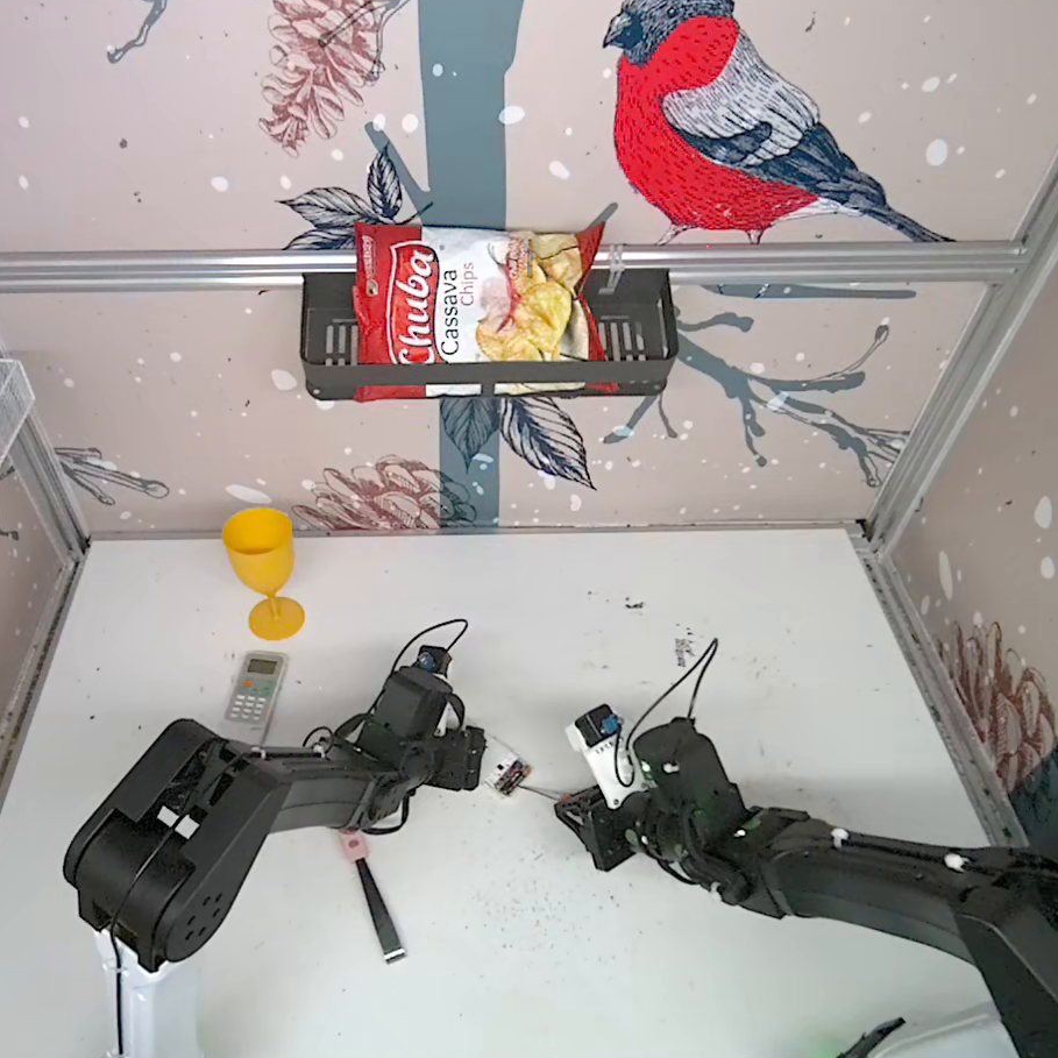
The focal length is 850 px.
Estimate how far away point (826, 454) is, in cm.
118.5
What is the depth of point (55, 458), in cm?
117.1
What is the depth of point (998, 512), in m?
1.009
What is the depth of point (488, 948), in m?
0.860
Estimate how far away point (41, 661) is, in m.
1.156
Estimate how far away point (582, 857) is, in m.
0.920
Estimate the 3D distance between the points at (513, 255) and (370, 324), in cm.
16.4
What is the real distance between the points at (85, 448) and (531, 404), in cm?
61.5
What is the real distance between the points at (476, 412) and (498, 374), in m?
0.238
